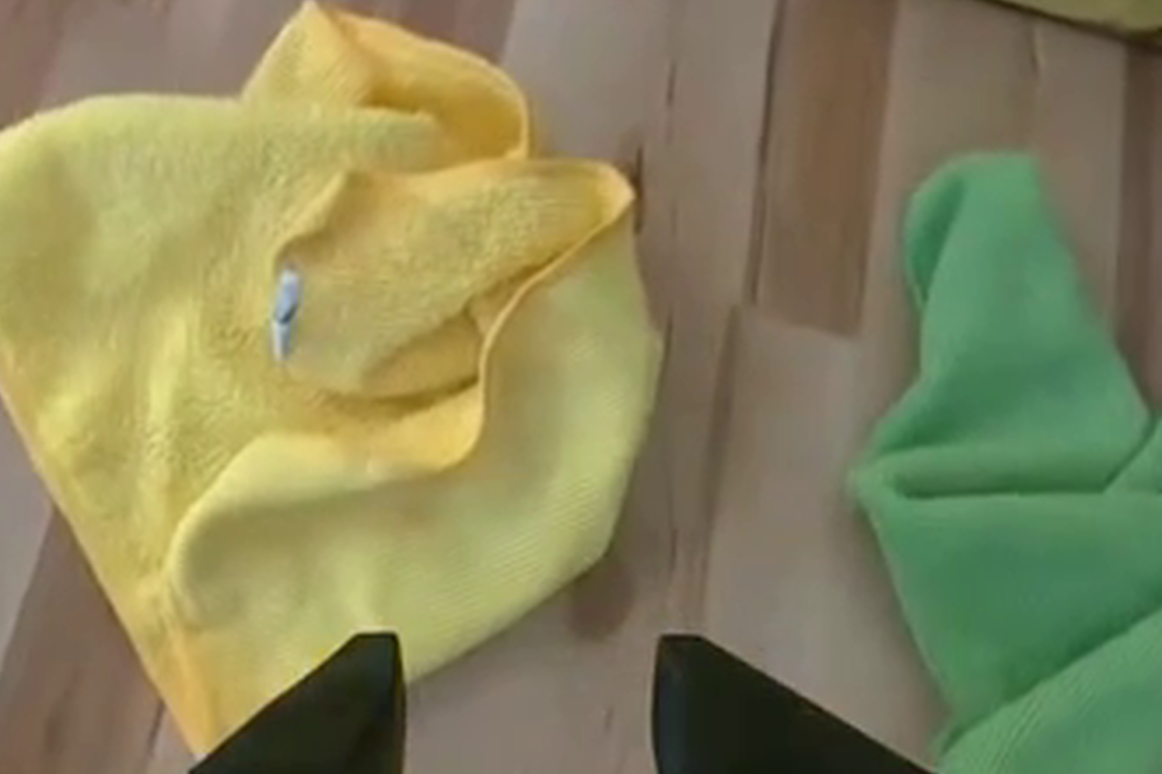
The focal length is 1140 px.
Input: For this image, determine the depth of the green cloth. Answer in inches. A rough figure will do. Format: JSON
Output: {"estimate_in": 12}
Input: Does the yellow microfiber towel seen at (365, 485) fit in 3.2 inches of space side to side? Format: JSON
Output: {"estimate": false}
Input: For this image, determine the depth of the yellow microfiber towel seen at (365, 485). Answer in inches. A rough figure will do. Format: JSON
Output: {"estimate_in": 12}
